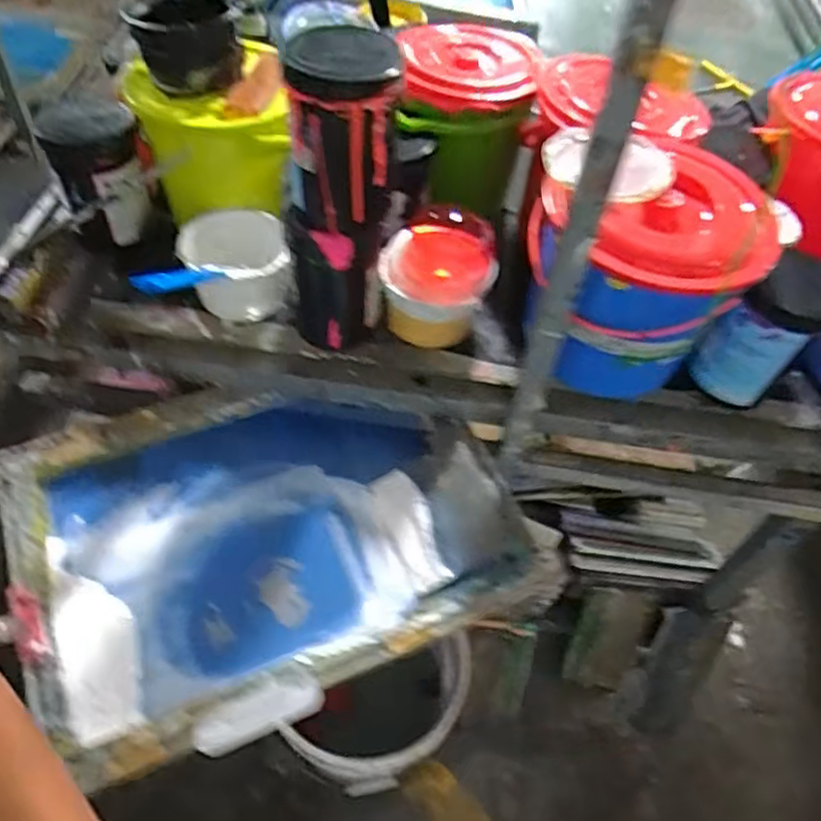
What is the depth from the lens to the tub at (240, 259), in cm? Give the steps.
Edge pixels: (176, 254), (289, 254)
Real size parallel to the image plane ≈ 14.1 cm
Size in pixels = 289 − 176 = 113 px
Focal length ≈ 680 px
Distance from the camera = focal length × real size / size in pixels = 680 × 14.1 / 113 = 84.8 cm
